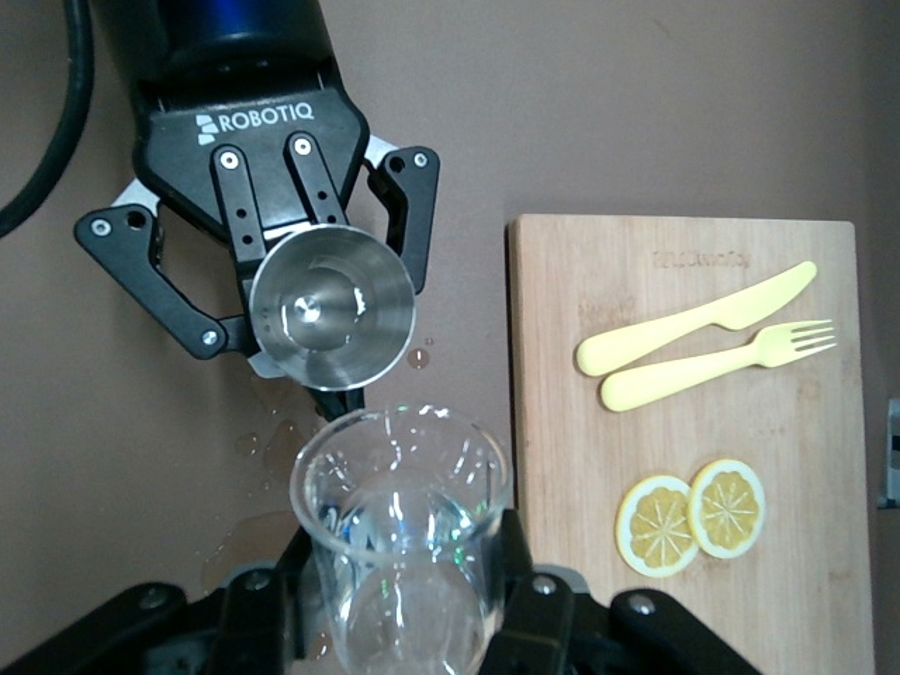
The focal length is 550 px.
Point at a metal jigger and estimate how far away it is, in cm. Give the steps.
Location: (332, 298)
Opposite edges: (249, 307), (414, 307)
Size in the image = 414 - 249 = 165 px
Real size ≈ 4.6 cm
Depth = focal length · real size / size in the image = 550 · 4.6 / 165 = 15.3 cm
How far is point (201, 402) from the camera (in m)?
0.277
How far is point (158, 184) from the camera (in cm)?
16.0
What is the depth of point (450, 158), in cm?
30.9
